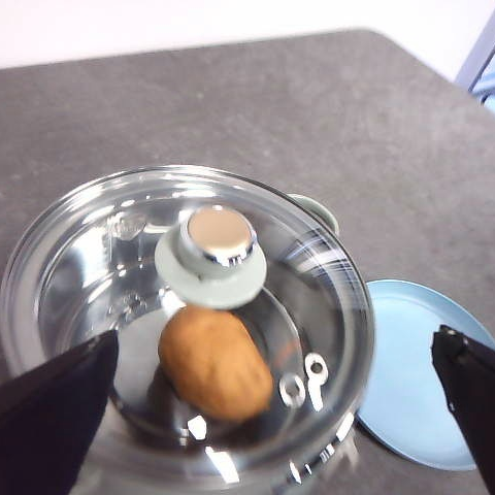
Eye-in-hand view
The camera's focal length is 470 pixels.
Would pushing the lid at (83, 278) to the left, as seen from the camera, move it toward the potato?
no
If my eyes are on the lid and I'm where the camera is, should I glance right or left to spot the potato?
right
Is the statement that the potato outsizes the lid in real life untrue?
yes
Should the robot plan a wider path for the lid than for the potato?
yes
